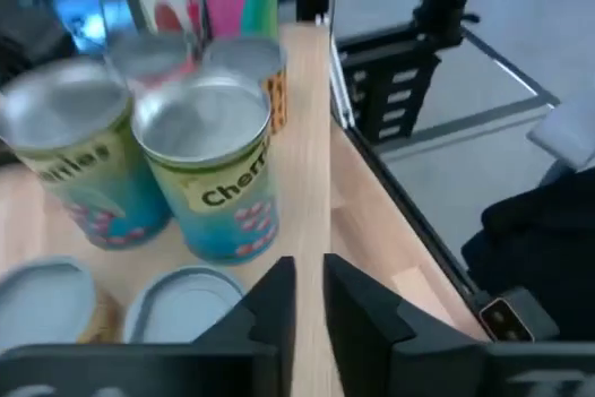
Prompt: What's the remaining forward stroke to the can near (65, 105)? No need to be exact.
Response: 9 cm.

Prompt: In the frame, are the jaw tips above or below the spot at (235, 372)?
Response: Above.

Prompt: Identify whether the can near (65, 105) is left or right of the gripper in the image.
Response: Left.

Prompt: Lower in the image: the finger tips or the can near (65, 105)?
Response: The finger tips.

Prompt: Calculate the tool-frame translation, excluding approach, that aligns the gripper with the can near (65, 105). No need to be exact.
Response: 12 cm to the left, then 4 cm up.

